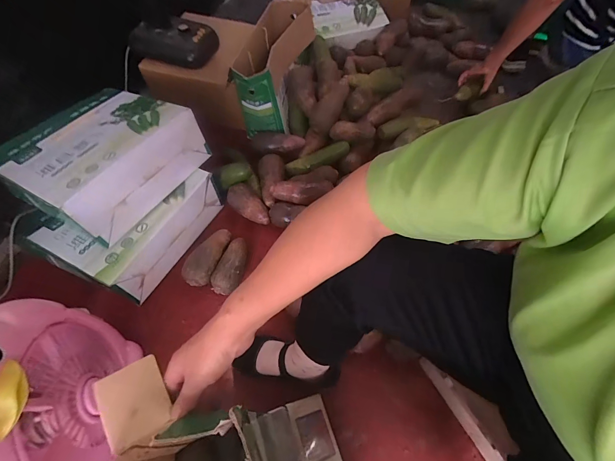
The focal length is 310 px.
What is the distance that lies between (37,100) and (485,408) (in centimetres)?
130.2

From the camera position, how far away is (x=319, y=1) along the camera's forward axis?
1.256 m

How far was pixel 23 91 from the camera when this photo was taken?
2.826 ft

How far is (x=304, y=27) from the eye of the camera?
41.23 inches

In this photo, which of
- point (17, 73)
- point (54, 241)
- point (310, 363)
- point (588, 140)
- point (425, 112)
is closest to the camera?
point (588, 140)

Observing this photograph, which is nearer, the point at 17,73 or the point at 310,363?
the point at 310,363

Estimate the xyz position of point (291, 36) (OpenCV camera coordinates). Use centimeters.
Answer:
(-5.5, -67.4, 106.9)

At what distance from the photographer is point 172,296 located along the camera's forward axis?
772 mm

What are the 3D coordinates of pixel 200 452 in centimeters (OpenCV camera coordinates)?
(-15.7, 32.7, 45.7)

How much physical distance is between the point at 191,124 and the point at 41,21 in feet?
1.724

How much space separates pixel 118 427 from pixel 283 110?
88.9cm

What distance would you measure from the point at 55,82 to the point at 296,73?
2.350 ft

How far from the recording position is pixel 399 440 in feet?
2.015

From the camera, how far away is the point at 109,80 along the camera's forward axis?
0.996 meters

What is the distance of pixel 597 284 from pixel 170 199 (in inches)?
31.24

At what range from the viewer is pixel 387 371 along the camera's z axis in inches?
27.28

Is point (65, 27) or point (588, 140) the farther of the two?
point (65, 27)

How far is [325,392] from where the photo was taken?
646 mm

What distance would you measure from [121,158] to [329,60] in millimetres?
690

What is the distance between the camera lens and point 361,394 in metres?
0.650

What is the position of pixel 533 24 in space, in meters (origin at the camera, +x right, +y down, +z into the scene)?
(0.640, -0.582, 0.867)

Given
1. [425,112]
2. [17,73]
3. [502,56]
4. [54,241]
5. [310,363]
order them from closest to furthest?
[310,363] < [54,241] < [17,73] < [502,56] < [425,112]

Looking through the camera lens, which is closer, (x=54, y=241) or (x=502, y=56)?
(x=54, y=241)
